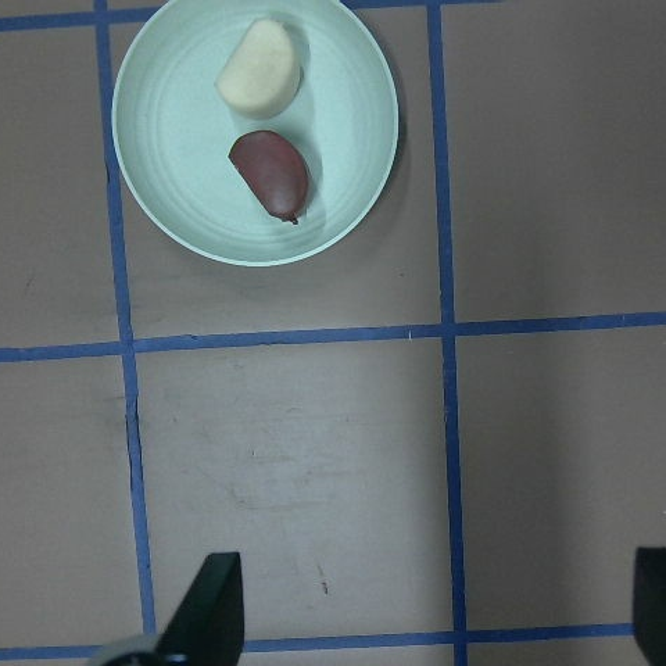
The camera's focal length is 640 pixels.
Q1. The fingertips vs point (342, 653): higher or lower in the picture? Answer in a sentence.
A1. The fingertips are higher in the picture.

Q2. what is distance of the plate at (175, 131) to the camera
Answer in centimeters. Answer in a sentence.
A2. The plate at (175, 131) sits about 46.8 cm away.

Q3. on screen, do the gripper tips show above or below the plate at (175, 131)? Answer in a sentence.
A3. The gripper tips appear below the plate at (175, 131) in the shot.

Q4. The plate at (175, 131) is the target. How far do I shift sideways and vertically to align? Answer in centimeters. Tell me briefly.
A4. Roughly 16.5 cm left and 17.3 cm up.

